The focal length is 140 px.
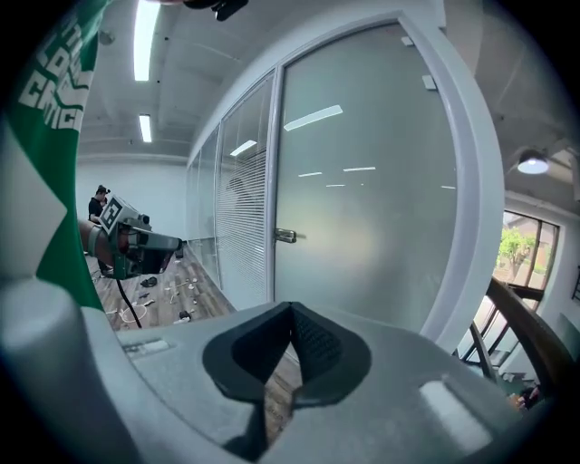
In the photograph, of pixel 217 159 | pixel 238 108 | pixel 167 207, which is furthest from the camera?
pixel 167 207

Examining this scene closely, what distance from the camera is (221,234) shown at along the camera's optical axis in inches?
55.56

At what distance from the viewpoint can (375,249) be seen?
0.466 meters

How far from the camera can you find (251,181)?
0.938 metres

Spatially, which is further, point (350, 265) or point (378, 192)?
point (350, 265)

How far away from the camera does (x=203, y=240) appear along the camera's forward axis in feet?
6.702

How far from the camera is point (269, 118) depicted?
2.404 feet

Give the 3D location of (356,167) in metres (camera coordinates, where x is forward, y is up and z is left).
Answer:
(0.481, 0.253, -0.250)

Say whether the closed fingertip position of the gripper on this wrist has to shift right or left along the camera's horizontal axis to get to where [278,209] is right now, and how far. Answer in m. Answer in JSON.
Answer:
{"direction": "left", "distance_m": 0.075}

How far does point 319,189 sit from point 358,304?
544mm

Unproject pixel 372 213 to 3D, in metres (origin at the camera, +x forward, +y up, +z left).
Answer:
(0.464, 0.068, -0.293)

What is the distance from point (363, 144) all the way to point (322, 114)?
0.282m

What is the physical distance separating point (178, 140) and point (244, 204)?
147.31 inches

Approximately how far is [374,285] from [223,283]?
1669mm

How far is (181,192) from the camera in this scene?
3.381 metres

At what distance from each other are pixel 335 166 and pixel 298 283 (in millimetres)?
630

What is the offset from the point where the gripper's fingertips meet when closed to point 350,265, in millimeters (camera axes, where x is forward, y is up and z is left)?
(438, -90, -249)

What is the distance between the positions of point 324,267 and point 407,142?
1.980ft

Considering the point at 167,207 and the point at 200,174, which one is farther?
the point at 167,207

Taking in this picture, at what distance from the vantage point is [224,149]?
4.059 ft

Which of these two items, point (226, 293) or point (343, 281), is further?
point (226, 293)

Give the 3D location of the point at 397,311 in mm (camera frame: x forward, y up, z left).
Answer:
(407, -304, -401)

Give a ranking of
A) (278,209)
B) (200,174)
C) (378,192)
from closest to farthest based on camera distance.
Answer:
1. (378,192)
2. (278,209)
3. (200,174)

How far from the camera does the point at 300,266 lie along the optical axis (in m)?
0.736

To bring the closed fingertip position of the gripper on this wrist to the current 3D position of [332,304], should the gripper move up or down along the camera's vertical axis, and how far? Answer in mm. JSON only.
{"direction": "down", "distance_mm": 302}

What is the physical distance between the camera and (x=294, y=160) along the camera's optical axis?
2.271 ft

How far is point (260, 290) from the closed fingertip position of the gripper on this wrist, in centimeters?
100.6
